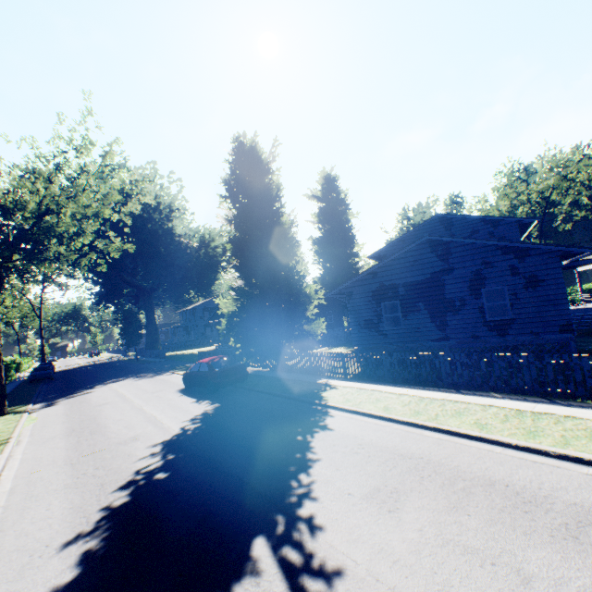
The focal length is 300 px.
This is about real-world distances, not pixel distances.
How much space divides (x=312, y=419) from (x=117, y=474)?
213 inches

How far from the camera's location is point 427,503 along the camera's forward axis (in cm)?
481

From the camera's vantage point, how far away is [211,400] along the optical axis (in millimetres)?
13578

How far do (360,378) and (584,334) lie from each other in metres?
14.8

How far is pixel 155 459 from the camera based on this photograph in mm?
7949

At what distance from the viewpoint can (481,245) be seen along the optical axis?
1466 centimetres

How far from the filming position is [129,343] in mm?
40719

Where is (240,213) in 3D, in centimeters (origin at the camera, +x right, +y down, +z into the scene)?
(-354, -524, 1873)

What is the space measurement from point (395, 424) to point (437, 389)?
10.4 ft

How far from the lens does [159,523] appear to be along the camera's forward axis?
17.1 ft

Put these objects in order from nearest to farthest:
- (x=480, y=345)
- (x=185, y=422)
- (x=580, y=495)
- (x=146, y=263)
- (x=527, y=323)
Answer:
(x=580, y=495), (x=185, y=422), (x=527, y=323), (x=480, y=345), (x=146, y=263)

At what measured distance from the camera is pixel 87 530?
17.4ft

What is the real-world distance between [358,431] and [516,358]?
5429 mm

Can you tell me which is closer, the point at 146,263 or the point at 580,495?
the point at 580,495

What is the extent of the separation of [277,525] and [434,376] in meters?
8.38

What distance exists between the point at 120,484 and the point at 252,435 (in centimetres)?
336

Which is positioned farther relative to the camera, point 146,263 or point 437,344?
point 146,263

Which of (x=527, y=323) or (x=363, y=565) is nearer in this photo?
(x=363, y=565)

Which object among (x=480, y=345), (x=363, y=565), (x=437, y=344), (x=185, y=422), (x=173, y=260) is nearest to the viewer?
(x=363, y=565)

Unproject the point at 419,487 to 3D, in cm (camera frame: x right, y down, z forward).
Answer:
(219, 340, 525)

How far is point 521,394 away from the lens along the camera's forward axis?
8.99 m

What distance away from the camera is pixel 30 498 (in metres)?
6.75

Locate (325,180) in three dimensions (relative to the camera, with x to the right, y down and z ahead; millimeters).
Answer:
(4420, -17471, 44906)
